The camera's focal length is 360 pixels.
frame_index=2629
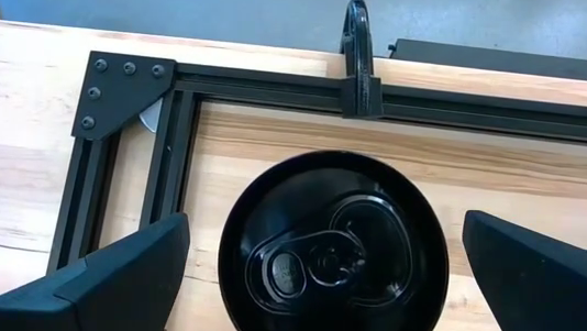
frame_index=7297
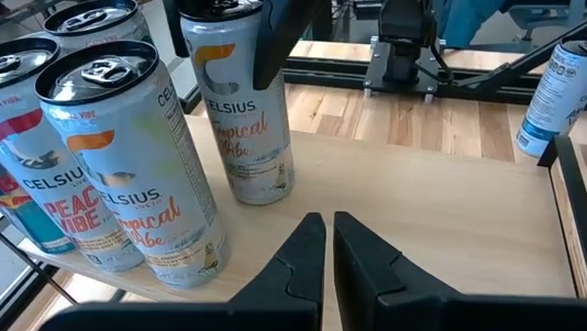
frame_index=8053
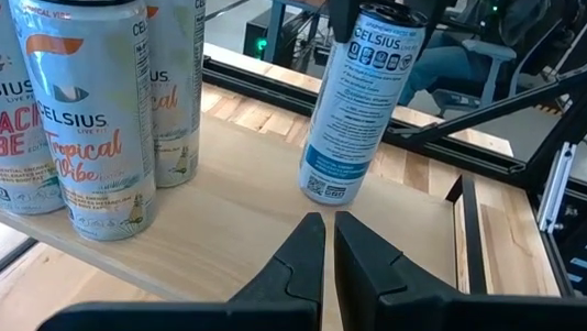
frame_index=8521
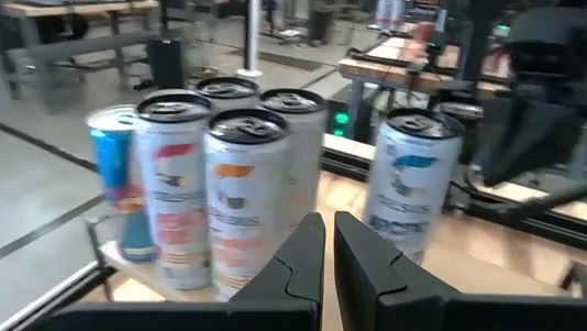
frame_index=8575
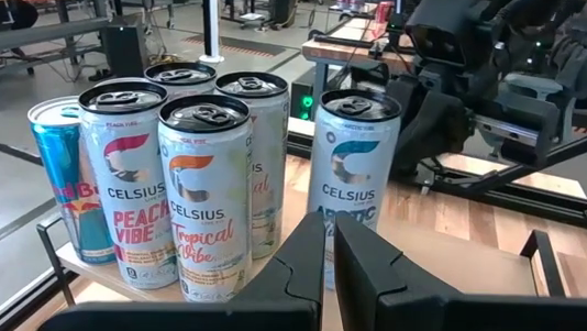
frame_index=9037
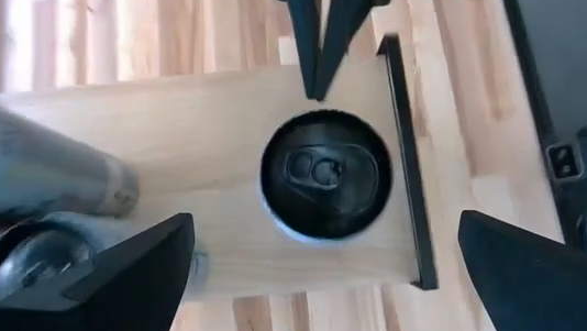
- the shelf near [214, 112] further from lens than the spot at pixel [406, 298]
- no
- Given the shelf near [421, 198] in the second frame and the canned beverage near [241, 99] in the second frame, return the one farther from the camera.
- the shelf
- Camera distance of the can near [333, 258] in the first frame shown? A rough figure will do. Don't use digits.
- eight centimetres
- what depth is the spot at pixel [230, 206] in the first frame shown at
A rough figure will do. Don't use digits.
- twenty-three centimetres
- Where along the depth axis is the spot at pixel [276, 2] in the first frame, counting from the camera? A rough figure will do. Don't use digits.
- one hundred twenty centimetres
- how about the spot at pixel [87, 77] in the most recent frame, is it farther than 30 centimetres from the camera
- yes
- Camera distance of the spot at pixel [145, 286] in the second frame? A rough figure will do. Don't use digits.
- twenty-five centimetres
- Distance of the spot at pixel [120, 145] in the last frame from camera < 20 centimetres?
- no
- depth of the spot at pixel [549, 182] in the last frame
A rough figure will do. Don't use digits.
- forty-four centimetres
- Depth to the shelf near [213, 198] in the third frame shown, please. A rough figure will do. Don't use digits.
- twenty-nine centimetres
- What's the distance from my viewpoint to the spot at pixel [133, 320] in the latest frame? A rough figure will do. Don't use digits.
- seven centimetres
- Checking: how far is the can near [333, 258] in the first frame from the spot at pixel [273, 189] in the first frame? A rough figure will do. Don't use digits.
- two centimetres
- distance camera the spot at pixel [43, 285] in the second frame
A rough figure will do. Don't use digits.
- forty-two centimetres
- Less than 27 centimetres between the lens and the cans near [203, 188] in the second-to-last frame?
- yes
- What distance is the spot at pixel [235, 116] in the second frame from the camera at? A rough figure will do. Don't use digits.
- twenty-three centimetres
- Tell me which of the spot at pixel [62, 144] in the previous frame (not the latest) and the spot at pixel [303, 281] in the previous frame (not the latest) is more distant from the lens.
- the spot at pixel [62, 144] in the previous frame (not the latest)
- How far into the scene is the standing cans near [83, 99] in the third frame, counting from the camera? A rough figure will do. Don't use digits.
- seventeen centimetres
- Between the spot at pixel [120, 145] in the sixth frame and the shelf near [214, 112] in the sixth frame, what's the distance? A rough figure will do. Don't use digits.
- nine centimetres
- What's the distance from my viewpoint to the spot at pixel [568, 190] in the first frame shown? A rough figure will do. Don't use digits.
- twenty-three centimetres
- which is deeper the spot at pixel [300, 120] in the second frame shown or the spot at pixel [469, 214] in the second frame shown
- the spot at pixel [300, 120] in the second frame shown
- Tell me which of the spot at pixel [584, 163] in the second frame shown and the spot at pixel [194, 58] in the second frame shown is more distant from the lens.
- the spot at pixel [584, 163] in the second frame shown
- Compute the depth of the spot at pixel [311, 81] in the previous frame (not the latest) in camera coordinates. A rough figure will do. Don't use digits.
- two hundred twenty-seven centimetres
